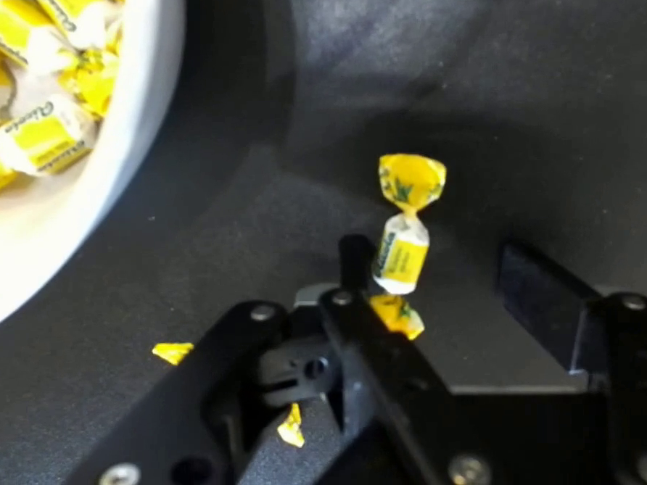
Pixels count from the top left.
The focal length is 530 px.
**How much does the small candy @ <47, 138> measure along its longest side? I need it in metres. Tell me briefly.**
At full length, the small candy @ <47, 138> measures close to 0.025 m.

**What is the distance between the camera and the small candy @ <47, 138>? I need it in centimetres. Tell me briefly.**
From the lens, the small candy @ <47, 138> is about 14.2 cm away.

